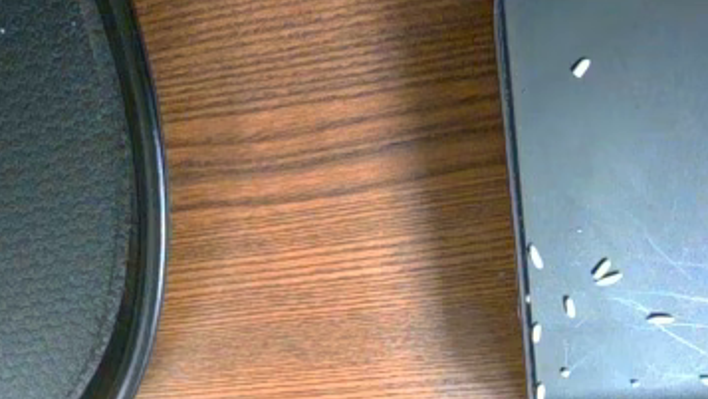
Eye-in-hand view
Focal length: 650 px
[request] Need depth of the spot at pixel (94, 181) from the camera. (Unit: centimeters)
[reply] 18.9 centimeters, roughly.
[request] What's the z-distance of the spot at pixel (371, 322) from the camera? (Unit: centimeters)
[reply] Roughly 21.0 centimeters.
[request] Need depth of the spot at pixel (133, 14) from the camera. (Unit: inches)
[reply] It's 6.6 inches away.
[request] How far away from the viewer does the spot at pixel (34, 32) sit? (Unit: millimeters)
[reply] 172 millimeters.
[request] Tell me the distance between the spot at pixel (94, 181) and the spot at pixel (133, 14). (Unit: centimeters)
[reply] My estimate is 5.3 centimeters.
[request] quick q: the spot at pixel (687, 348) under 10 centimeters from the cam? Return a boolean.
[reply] false
